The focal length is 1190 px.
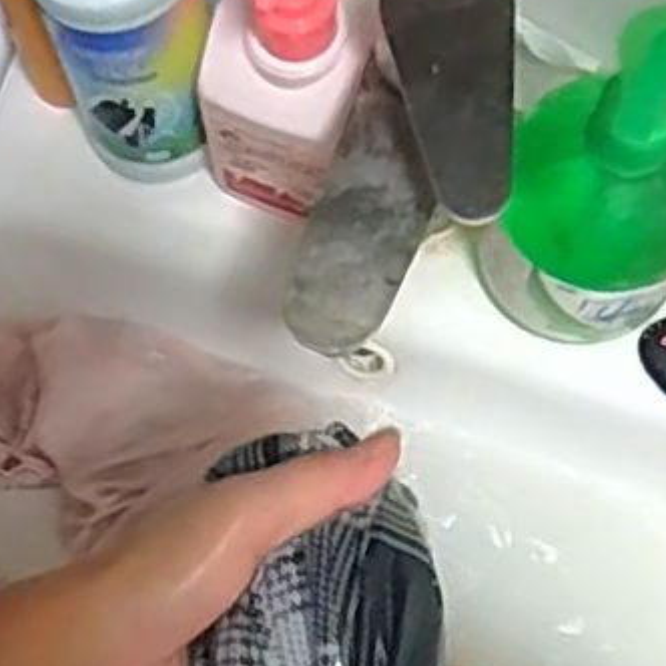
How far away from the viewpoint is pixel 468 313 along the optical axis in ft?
1.831

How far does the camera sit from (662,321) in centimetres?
51.8

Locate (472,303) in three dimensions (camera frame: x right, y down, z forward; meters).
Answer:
(0.063, -0.012, 0.558)

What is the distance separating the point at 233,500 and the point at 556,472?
242 millimetres

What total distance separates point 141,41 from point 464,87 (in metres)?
0.125

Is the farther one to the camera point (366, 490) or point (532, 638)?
point (532, 638)

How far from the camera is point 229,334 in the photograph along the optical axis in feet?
1.874

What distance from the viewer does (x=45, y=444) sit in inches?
21.74

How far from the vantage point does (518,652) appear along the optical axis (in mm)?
536

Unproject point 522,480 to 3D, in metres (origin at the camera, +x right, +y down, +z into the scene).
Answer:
(0.088, 0.069, 0.555)

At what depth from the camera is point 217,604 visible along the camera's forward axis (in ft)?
1.154

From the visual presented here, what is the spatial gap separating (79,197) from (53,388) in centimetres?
9.2

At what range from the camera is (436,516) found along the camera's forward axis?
1.801 feet

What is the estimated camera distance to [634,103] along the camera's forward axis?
380 mm

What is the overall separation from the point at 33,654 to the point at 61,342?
269 mm

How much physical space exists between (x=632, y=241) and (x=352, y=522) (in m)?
0.219

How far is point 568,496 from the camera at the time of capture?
0.551 metres

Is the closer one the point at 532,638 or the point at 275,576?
the point at 275,576

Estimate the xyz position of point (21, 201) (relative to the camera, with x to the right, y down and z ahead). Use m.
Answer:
(-0.146, -0.061, 0.561)

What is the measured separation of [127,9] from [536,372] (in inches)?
9.67
